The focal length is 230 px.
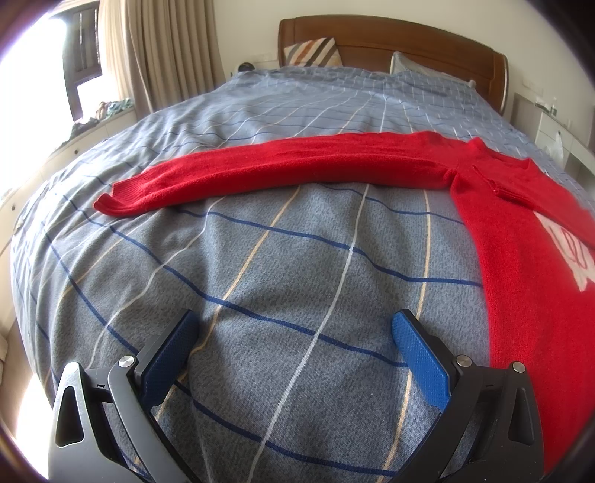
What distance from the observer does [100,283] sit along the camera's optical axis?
9.9 centimetres

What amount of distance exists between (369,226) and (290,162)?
0.073 metres

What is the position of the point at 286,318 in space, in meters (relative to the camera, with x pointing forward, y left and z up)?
(0.091, 0.003, -0.030)

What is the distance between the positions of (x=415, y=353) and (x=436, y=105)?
39.45 inches

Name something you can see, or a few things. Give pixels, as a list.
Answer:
- red sweater [521, 268]

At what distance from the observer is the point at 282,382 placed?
0.239 ft

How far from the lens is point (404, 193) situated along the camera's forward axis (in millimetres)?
157

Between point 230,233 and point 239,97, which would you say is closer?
point 230,233

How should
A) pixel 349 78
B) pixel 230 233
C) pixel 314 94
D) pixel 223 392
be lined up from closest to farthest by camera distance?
1. pixel 223 392
2. pixel 230 233
3. pixel 314 94
4. pixel 349 78

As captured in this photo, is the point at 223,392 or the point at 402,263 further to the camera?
the point at 402,263

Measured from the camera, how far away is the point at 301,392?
0.231ft

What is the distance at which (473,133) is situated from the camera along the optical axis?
332 mm

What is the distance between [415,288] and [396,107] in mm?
545

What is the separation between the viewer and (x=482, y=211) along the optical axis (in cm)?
12.7

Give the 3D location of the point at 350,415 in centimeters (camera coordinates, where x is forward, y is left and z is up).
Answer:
(6.3, -2.0, -6.0)

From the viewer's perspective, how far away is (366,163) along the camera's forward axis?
160 millimetres

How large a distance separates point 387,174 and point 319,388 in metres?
0.154

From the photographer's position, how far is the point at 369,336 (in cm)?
8.4
